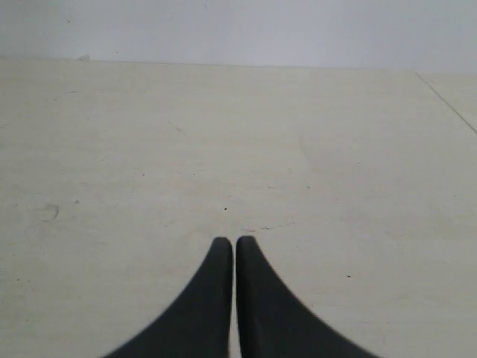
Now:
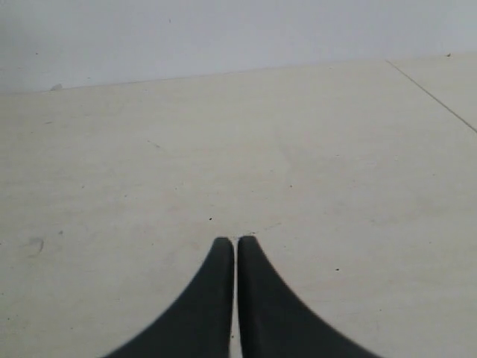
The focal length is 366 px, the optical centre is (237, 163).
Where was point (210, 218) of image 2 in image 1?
[225, 208]
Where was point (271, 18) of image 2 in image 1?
[307, 15]
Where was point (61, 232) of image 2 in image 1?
[77, 201]
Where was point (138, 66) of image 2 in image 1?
[167, 47]
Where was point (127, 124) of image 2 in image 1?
[151, 103]
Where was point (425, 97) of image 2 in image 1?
[453, 116]
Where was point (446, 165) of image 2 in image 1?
[468, 187]
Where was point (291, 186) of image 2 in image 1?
[308, 187]
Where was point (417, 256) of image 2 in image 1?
[430, 274]
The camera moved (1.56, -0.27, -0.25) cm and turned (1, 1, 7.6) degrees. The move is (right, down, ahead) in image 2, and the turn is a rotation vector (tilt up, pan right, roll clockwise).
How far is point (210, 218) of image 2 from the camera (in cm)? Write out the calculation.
Match in image 1: (225, 208)
Lens distortion: small
Without the rotation = (225, 208) rotated by (-1, -1, -7.6) degrees = (225, 216)
Parallax in x = 225 - 210 = 15 px
Pixels from centre = 225 - 237 = -12 px
Depth = (focal length × move right - pixels from centre × move ahead) / parallax = (366 × 1.56 - (-12) × (-0.25)) / 15 = (570.96 - 3) / 15 = 567.96 / 15 = 37.9 cm
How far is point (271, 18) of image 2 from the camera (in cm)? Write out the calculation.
Match in image 1: (307, 15)
Lens distortion: small
Without the rotation = (307, 15) rotated by (-1, -1, -7.6) degrees = (280, 15)
Parallax in x = 280 - 271 = 9 px, too small to triangulate
Depth ≈ 62.2 cm
